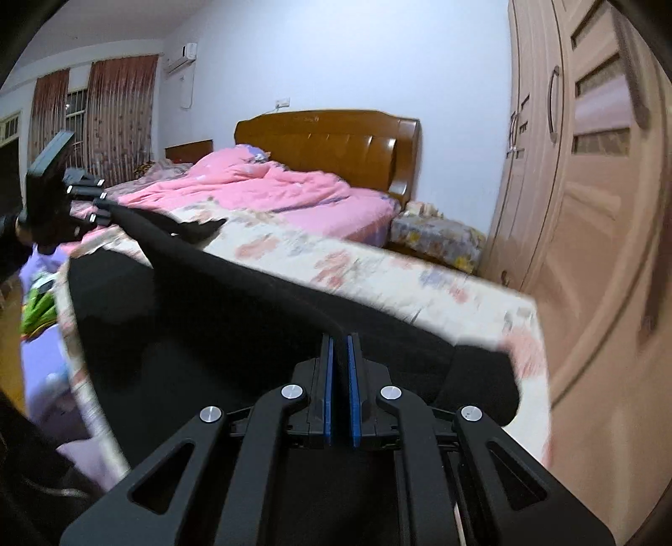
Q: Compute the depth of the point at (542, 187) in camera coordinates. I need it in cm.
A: 50.0cm.
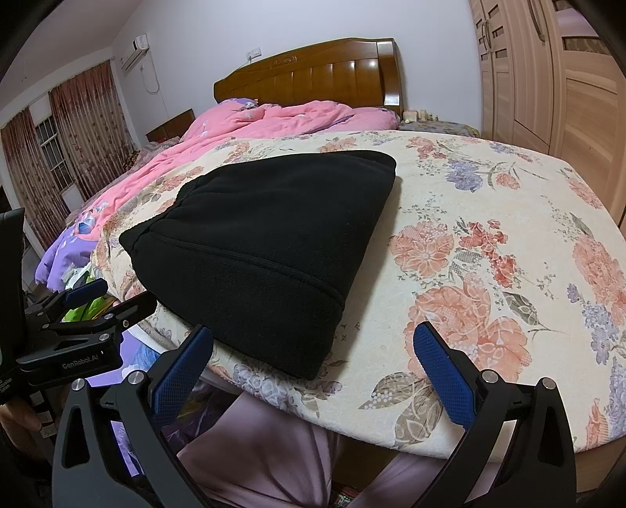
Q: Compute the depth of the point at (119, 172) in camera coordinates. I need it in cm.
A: 297.9cm.
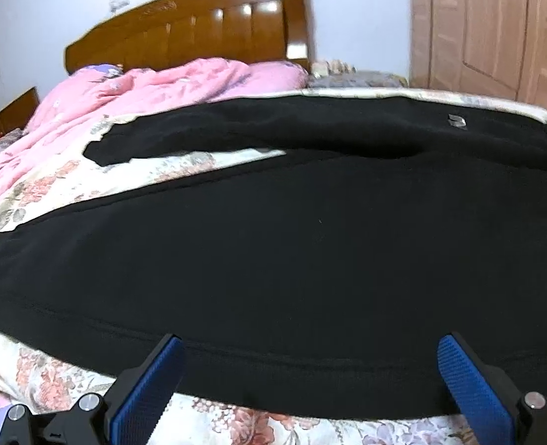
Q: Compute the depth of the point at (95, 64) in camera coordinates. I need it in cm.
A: 172.2cm.
